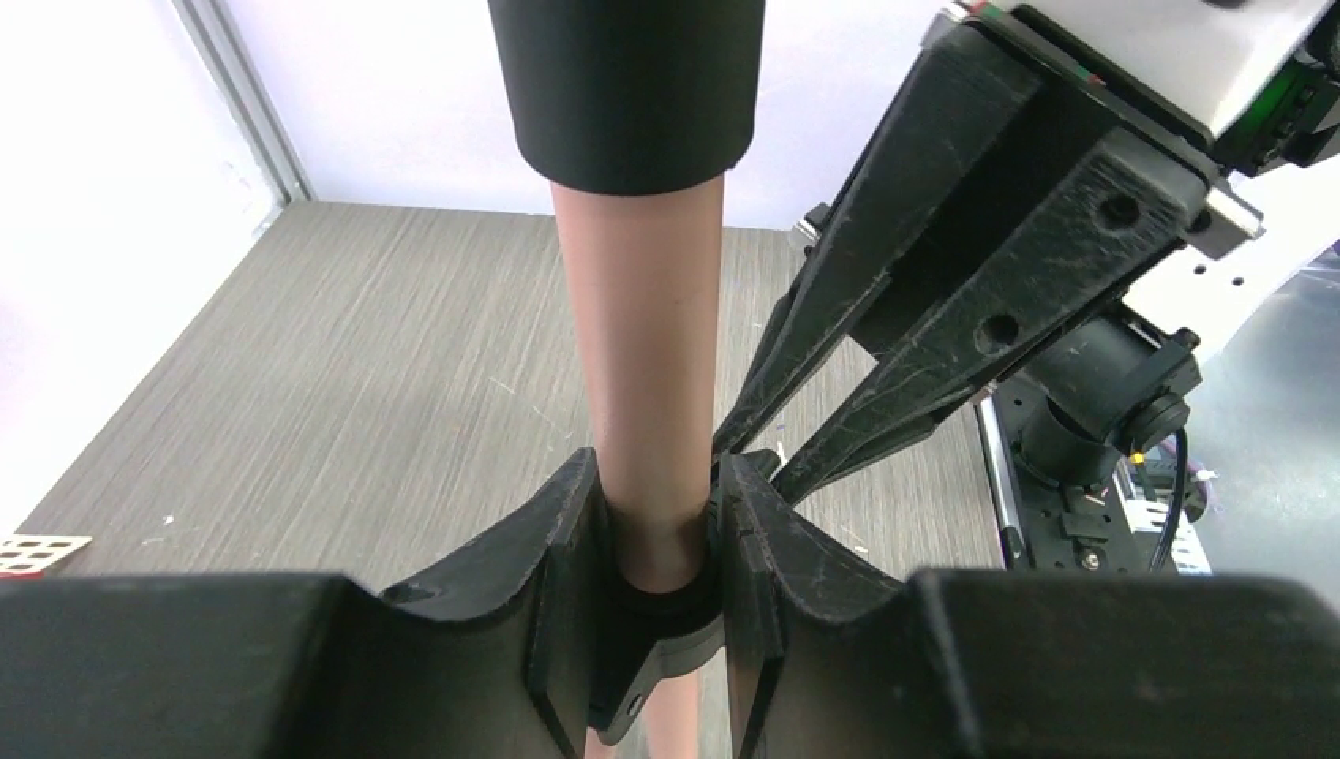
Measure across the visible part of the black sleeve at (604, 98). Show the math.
Real size ≈ 2.6 cm
Edges: (509, 98), (754, 98)
Apparent size = 754 - 509 = 245 px
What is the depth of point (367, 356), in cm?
59.7
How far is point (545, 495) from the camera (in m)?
0.114
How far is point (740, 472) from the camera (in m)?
0.128
